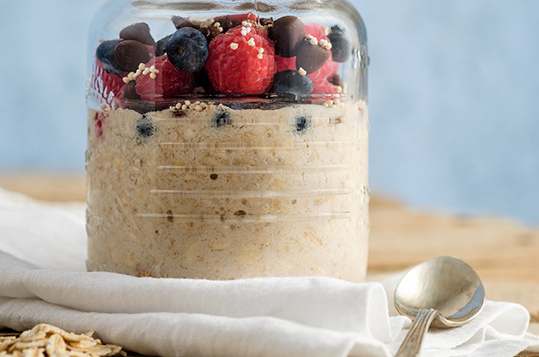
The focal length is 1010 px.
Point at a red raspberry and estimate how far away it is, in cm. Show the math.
Location: (241, 61)
Opposite edges: (214, 87), (267, 36)
Span in the image = √((267 − 214)² + (87 − 36)²) = 74 px
Actual span ≈ 2.2 cm
Depth = focal length × actual span / span in the image = 1010 × 2.2 / 74 = 30.0 cm
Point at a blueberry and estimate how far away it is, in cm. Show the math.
Location: (187, 49)
Opposite edges: (180, 28), (195, 71)
Span in the image = √((195 − 180)² + (71 − 28)²) = 46 px
Actual span ≈ 1.4 cm
Depth = focal length × actual span / span in the image = 1010 × 1.4 / 46 = 30.7 cm
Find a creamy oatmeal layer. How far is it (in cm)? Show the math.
Location: (229, 190)
Opposite edges: (89, 193), (367, 190)
Span in the image = √((367 − 89)² + (193 − 190)²) = 278 px
Actual span ≈ 8.6 cm
Depth = focal length × actual span / span in the image = 1010 × 8.6 / 278 = 31.2 cm
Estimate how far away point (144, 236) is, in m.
0.316
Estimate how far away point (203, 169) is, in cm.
30.9
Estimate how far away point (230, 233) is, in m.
0.310
